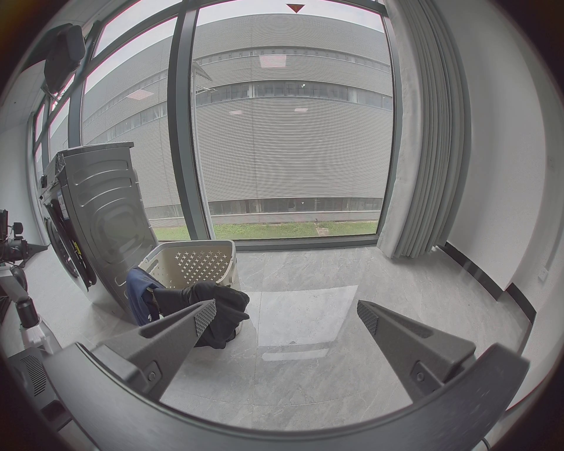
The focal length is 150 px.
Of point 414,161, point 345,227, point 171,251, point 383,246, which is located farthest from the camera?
point 345,227

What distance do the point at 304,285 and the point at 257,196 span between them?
661mm

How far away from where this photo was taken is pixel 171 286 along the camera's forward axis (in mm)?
593

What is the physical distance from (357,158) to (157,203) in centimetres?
155.4

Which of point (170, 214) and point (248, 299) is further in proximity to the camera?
point (170, 214)

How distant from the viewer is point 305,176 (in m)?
1.005

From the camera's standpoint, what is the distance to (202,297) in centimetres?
37.2

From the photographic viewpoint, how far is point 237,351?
0.487 meters

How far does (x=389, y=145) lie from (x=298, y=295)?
120.2cm

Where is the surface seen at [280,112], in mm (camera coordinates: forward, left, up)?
(816, 9, 705)

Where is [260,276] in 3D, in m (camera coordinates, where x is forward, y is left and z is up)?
(0.899, 0.130, -0.309)

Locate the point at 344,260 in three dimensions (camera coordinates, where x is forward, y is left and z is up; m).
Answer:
(1.004, -0.427, -0.247)

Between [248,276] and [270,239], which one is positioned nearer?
[248,276]

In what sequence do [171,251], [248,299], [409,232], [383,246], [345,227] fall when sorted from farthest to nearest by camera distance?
[345,227] > [383,246] > [409,232] > [171,251] > [248,299]

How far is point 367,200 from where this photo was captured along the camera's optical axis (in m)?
1.095

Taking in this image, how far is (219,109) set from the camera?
782 mm

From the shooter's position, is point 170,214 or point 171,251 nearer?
point 171,251

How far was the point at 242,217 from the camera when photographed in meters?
1.115

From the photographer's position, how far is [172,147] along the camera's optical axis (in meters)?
0.723

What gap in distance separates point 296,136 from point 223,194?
2.075ft

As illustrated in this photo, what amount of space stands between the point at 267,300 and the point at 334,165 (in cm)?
94.2

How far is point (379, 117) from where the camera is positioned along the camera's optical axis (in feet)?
2.695

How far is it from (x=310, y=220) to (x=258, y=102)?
894mm
